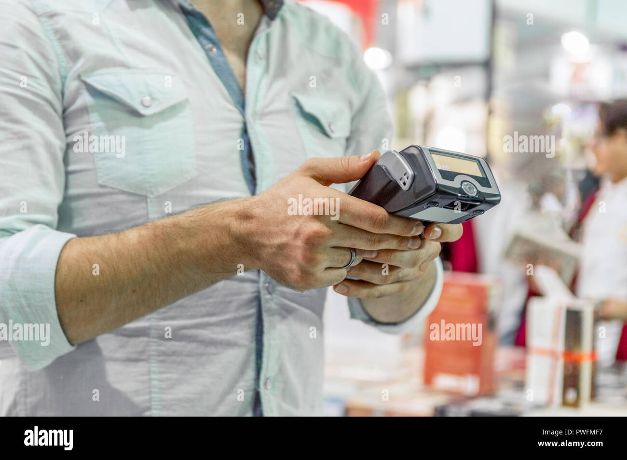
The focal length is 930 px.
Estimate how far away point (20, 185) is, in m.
0.90
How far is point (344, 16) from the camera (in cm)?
215.8
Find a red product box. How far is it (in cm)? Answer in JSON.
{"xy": [463, 334], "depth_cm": 179.6}
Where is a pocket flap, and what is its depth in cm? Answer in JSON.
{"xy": [138, 88], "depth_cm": 96.8}
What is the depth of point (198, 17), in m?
1.03
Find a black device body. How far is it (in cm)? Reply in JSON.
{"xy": [429, 184], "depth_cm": 83.1}
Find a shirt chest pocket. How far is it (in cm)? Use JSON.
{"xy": [140, 129], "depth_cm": 96.5}
